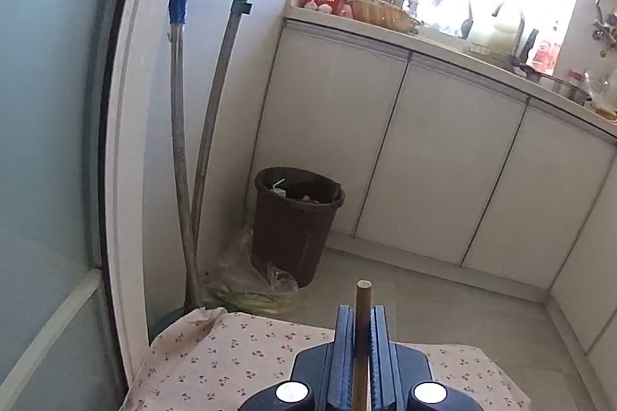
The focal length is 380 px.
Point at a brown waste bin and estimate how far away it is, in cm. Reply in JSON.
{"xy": [293, 226], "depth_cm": 100.1}
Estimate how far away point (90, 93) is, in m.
0.242
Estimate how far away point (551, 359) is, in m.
1.127
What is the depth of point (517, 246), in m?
1.309
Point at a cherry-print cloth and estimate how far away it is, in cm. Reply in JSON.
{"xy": [213, 357], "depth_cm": 50.2}
